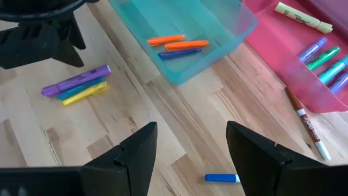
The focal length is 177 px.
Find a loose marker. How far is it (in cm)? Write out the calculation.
Pixel: (304, 122)
Edge pixels: (288, 87), (327, 160)
Apparent size = sqrt((327 - 288)^2 + (160 - 87)^2) = 83 px
True size ≈ 13.7 cm
Distance from the camera = focal length * true size / apparent size = 177 * 13.7 / 83 = 29.2 cm
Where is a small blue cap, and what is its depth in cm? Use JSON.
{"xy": [220, 178], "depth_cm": 26.8}
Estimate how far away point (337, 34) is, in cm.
36.6
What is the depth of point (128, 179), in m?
0.06
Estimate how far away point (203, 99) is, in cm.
32.1
